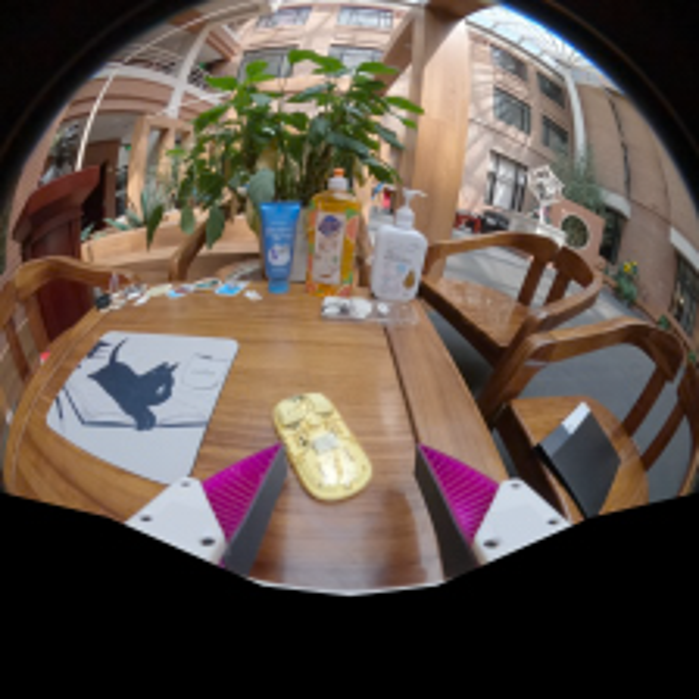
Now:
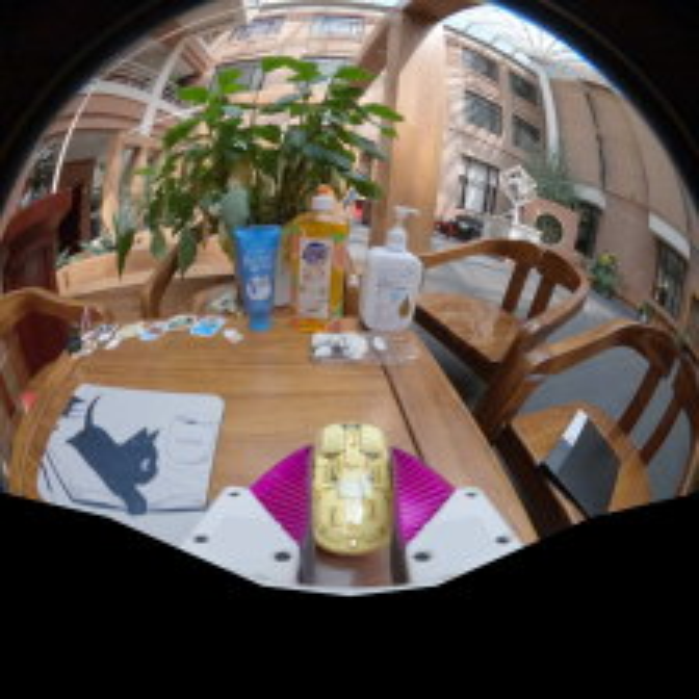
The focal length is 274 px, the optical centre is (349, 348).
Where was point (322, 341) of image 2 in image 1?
[332, 302]
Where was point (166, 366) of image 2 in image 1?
[191, 317]
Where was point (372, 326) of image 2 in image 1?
[380, 294]
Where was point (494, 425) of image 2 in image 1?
[495, 407]
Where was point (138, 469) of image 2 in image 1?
[154, 394]
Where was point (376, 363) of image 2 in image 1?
[377, 324]
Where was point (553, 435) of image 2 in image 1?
[553, 421]
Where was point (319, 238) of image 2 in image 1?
[334, 213]
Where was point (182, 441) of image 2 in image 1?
[197, 372]
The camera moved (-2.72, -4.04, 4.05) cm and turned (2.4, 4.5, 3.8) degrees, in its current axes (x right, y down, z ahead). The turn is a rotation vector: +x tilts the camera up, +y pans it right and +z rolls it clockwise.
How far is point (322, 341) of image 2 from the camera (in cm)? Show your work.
In image 1: (332, 302)
Lens distortion: small
With the camera's turn undone = (332, 302) rotated by (-2.4, -4.5, -3.8) degrees = (308, 315)
Parallax in y = 315 - 341 = -26 px
Pixels from centre = 315 - 348 = -33 px
Depth = (focal length · move down - pixels from centre · move ahead) / parallax = (274 · (-4.04) - (-33) · 4.05) / (-26) = (-1106.96 - (-133.65)) / (-26) = -973.31 / (-26) = 37.4 cm
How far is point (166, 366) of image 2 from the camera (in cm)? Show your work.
In image 1: (191, 317)
Lens distortion: too large to triangulate
Estimated depth ≈ 31.2 cm
